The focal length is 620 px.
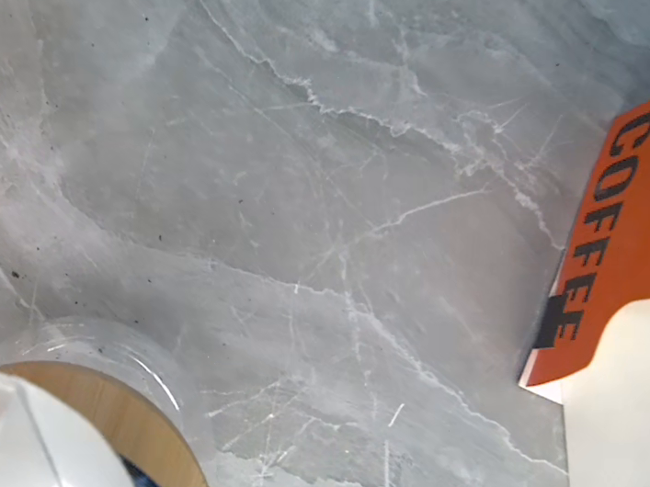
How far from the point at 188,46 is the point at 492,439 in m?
0.220

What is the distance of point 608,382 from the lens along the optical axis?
0.280 meters

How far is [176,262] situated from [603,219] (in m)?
0.183

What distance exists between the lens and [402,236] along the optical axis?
0.310m

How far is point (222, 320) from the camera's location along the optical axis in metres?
0.282

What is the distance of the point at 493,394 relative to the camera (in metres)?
0.315

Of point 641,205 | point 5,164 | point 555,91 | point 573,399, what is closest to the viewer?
point 5,164

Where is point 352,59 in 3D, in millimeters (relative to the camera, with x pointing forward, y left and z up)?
(311, -8, 79)

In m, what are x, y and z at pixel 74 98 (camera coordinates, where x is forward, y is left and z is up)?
(0.271, 0.115, 0.063)

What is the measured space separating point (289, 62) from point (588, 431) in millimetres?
201

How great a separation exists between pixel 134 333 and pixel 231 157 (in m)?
0.088

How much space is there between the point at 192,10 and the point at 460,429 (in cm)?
21.9

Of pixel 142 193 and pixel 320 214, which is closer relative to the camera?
pixel 142 193

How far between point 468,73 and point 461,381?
0.440 feet

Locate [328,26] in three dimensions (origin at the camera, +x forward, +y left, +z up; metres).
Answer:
(0.309, 0.003, 0.093)

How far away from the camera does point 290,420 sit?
0.287 metres

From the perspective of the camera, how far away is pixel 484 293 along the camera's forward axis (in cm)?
31.8

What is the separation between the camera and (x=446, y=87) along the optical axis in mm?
322

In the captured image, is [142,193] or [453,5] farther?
[453,5]

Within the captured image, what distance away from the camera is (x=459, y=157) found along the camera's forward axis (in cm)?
32.1

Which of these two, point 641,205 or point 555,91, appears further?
point 555,91

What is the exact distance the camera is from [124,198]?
27.4 cm

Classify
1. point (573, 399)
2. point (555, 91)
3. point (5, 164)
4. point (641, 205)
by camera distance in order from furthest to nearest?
point (555, 91), point (573, 399), point (641, 205), point (5, 164)
